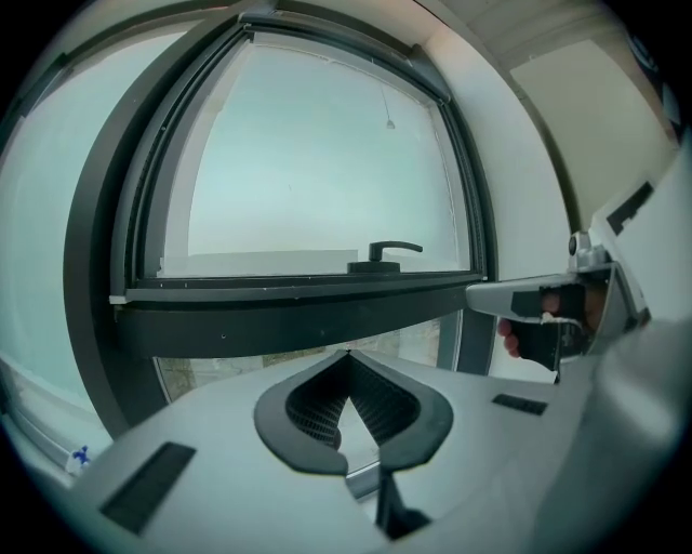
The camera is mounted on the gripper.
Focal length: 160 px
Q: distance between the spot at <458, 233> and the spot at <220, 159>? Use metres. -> around 0.677m
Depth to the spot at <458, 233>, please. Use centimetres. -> around 48.7cm
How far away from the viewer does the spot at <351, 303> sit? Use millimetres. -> around 247mm
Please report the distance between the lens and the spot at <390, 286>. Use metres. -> around 0.268m
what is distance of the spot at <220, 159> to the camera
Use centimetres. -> around 21.3cm
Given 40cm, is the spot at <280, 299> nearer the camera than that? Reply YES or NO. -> YES
